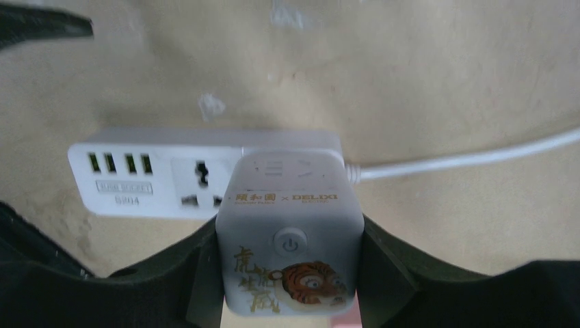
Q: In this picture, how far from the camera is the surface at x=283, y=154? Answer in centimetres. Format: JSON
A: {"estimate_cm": 14.9}
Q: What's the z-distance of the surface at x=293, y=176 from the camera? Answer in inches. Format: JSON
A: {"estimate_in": 5.0}
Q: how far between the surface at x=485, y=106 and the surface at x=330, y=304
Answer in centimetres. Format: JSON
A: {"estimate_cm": 14.8}
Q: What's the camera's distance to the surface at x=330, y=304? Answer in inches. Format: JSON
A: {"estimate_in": 4.5}
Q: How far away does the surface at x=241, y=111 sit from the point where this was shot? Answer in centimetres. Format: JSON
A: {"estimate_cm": 18.5}
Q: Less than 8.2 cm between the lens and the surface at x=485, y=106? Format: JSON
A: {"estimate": false}
